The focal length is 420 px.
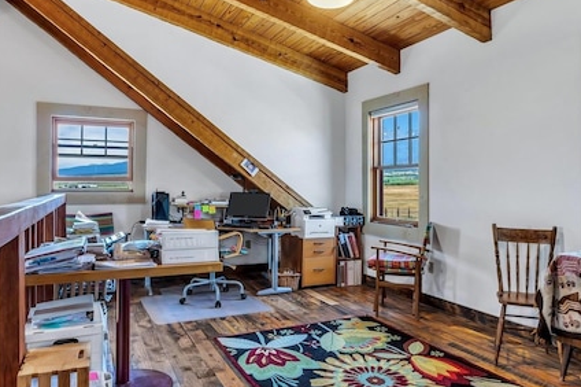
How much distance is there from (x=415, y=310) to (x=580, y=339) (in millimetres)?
1466

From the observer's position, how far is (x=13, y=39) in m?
4.79

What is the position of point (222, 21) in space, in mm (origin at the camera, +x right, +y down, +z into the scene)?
(-743, -1899, 4629)

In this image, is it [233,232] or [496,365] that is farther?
[233,232]

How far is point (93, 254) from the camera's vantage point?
8.37 ft

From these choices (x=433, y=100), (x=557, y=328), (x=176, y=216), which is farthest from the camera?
(x=176, y=216)

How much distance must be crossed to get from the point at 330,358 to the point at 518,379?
1.20 m

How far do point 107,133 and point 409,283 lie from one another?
158 inches

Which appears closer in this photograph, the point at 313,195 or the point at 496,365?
the point at 496,365

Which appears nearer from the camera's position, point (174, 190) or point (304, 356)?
point (304, 356)

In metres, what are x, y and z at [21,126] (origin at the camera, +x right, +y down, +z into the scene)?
(-3.06, -0.76, 4.85)

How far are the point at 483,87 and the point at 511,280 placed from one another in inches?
65.9

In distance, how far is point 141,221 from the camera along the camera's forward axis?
5.27 meters

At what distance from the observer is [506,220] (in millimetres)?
3487

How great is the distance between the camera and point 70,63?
196 inches

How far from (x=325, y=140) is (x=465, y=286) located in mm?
2579

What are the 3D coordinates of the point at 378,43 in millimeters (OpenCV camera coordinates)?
(967, -1636, 4533)

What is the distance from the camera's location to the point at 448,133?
404cm

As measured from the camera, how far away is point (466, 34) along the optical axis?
12.2 feet

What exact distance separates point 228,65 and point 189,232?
110 inches

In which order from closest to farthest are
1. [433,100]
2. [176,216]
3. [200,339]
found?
[200,339] < [433,100] < [176,216]

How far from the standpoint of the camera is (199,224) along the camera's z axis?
3.71 m

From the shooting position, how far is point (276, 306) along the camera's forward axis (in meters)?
4.29
